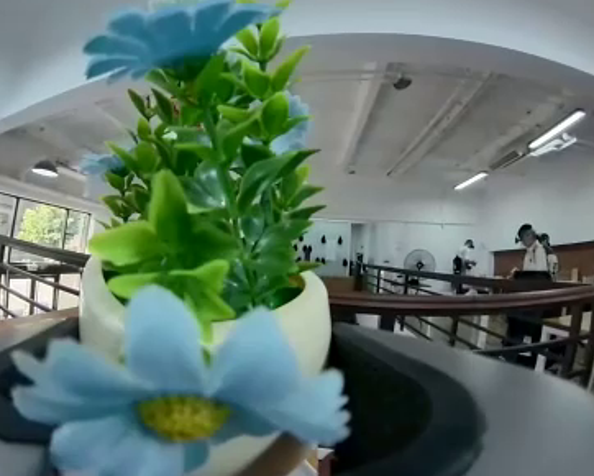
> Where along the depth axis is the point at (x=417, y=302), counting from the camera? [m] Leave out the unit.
1.02
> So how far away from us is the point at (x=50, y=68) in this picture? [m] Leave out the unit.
1.15
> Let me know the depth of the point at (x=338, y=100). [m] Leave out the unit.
4.15
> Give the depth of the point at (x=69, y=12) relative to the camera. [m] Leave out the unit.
1.21
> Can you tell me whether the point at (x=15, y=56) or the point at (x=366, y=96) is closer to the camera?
point at (x=15, y=56)
